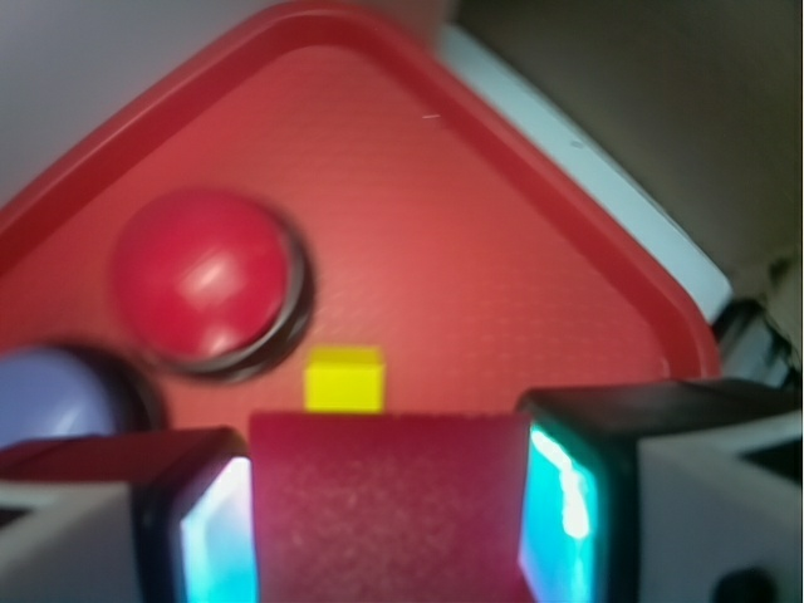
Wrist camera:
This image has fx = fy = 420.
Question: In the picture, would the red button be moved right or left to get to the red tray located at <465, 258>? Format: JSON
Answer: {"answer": "right"}

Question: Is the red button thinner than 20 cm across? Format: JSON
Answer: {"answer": true}

